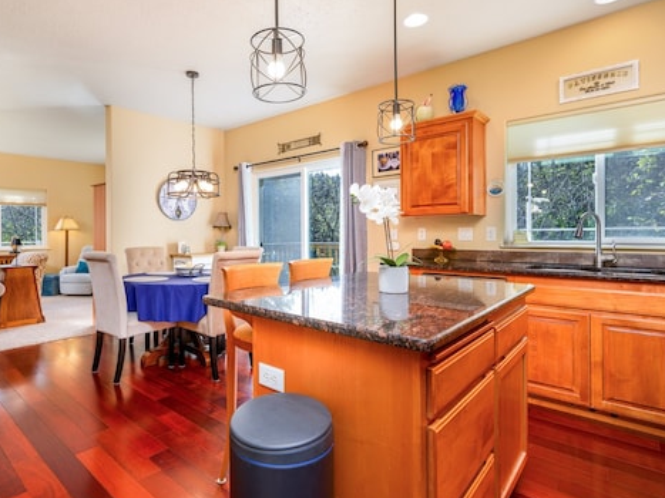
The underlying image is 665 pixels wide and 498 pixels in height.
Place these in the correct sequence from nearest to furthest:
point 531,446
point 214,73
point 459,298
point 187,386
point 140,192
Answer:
point 459,298
point 531,446
point 187,386
point 214,73
point 140,192

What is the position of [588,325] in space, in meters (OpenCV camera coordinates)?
(1.56, 0.46, 2.62)

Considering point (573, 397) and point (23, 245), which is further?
point (23, 245)

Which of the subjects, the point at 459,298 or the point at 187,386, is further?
the point at 187,386

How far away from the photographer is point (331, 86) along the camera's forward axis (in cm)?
415

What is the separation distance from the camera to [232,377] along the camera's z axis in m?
1.78

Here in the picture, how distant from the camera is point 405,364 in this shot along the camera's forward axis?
111 cm

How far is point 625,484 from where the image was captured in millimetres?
2084

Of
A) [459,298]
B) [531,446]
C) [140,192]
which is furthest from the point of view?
[140,192]

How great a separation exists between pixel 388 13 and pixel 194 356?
3387 mm

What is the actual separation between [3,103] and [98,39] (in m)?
2.52

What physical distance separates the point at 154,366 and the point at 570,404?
10.4 ft

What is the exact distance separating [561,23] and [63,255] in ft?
29.6

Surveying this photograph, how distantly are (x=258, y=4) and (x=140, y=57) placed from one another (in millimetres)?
1428

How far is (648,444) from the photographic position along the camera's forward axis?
2.48 meters

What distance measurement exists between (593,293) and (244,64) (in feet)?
11.0

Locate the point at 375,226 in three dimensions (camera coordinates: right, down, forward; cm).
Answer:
(43, -25, 425)

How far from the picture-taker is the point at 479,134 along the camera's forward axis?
3444 millimetres

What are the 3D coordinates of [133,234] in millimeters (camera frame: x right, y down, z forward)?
(-2660, -200, 4713)

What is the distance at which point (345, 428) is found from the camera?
124 centimetres

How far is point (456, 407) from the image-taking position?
4.01ft

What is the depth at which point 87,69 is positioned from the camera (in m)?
3.38
